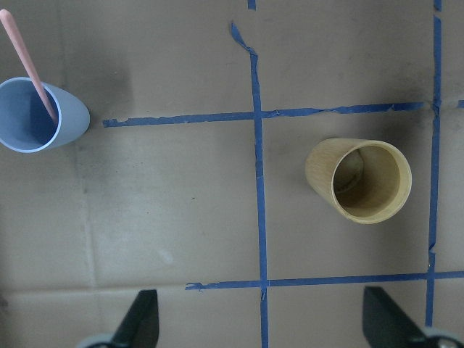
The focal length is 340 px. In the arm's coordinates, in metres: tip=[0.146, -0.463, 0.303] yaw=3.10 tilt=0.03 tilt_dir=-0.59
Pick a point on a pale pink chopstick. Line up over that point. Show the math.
Pale pink chopstick: pixel (7, 18)
Spot straight below the gripper: (248, 199)
Error right in the image ≈ -0.183 m
Error up in the image ≈ 0.173 m
Image right, in the arm's axes = (cos(yaw), sin(yaw)) = (cos(3.10), sin(3.10)) = (-0.999, 0.042)
Image up, in the arm's axes = (-sin(yaw), cos(yaw)) = (-0.042, -0.999)
Move = error right * image right + error up * image up = -0.183 * (-0.999, 0.042) + 0.173 * (-0.042, -0.999) = (0.176, -0.181) m
Target = tip + move = (0.146, -0.463) + (0.176, -0.181) = (0.322, -0.644) m
Length of the move = sqrt(0.176^2 + (-0.181)^2) = 0.252 m
Lined up before moving (within 0.02 m)? 0.252 >= 0.02, so no
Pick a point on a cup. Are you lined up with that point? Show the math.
Cup: pixel (363, 177)
Spot straight below the gripper: (248, 199)
Error right in the image ≈ 0.150 m
Error up in the image ≈ 0.030 m
Image right, in the arm's axes = (cos(yaw), sin(yaw)) = (cos(3.10), sin(3.10)) = (-0.999, 0.042)
Image up, in the arm's axes = (-sin(yaw), cos(yaw)) = (-0.042, -0.999)
Move = error right * image right + error up * image up = 0.150 * (-0.999, 0.042) + 0.030 * (-0.042, -0.999) = (-0.151, -0.024) m
Target = tip + move = (0.146, -0.463) + (-0.151, -0.024) = (-0.005, -0.487) m
Length of the move = sqrt((-0.151)^2 + (-0.024)^2) = 0.153 m
Lined up (within 0.02 m)? 0.153 >= 0.02, so no
